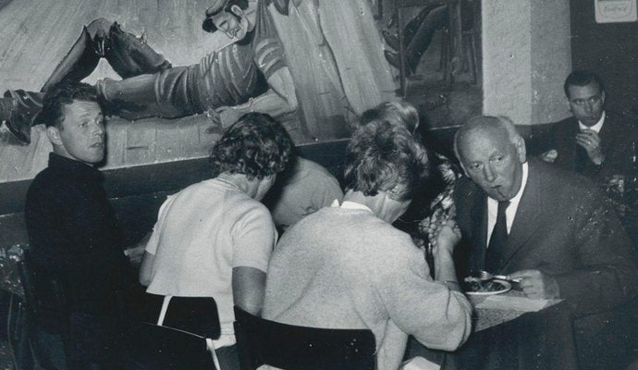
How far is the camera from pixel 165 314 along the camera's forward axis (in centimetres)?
202

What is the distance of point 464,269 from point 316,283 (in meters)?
1.41

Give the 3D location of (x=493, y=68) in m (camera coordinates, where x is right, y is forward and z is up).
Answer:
(1.61, 5.81, 1.07)

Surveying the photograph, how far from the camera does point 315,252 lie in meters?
1.74

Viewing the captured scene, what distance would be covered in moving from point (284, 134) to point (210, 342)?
35.4 inches

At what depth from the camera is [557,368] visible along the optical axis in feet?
7.37

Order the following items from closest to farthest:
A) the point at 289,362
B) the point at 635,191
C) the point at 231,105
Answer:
1. the point at 289,362
2. the point at 635,191
3. the point at 231,105

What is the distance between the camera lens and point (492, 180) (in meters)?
2.75

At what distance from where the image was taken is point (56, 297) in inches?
91.0

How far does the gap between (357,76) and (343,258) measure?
3712 millimetres

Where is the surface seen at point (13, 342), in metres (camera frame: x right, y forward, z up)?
(-1.06, 2.19, -0.55)

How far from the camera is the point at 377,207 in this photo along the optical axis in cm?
189

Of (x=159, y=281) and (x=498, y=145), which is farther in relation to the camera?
(x=498, y=145)

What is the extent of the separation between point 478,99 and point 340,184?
2.26 meters

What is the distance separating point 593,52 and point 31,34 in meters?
4.58

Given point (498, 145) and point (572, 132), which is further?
point (572, 132)

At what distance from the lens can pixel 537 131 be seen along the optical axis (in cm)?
586

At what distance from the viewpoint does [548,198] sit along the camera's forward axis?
2648 mm

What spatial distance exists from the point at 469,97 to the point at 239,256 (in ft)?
13.6

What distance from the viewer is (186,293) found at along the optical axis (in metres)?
2.21

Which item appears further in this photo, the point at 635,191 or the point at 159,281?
the point at 635,191

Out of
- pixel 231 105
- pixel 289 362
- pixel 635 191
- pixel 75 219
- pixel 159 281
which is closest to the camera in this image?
pixel 289 362

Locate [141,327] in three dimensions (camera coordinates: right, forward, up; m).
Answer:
(-0.47, 1.65, -0.38)
